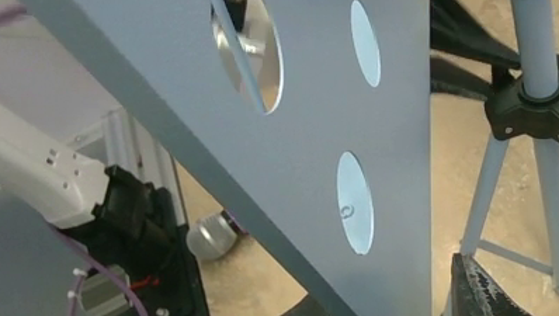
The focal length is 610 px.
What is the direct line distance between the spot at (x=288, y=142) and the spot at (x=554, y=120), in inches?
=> approximately 10.9 inches
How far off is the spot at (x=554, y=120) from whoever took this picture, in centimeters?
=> approximately 32.4 centimeters
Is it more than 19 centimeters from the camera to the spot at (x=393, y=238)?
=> no
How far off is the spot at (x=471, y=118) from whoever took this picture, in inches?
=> approximately 28.2 inches
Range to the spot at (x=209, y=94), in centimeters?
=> approximately 7.6 centimeters
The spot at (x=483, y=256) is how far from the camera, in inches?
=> approximately 24.2 inches
